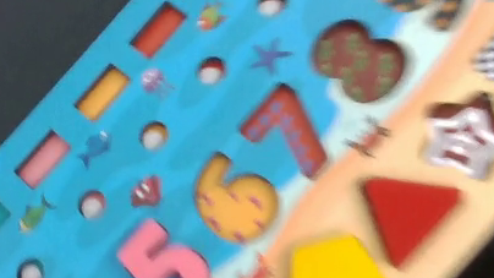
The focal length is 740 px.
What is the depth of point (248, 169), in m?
0.298
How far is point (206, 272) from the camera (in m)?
0.289
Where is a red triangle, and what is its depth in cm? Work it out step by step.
Location: (409, 214)
Opposite edges: (376, 177), (431, 233)
Apparent span = √((431 − 376)² + (233 − 177)²) = 78 px
Actual span ≈ 2.9 cm
Distance from the camera = focal length × actual span ÷ apparent span = 740 × 2.9 ÷ 78 = 27.5 cm
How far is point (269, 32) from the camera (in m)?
0.315
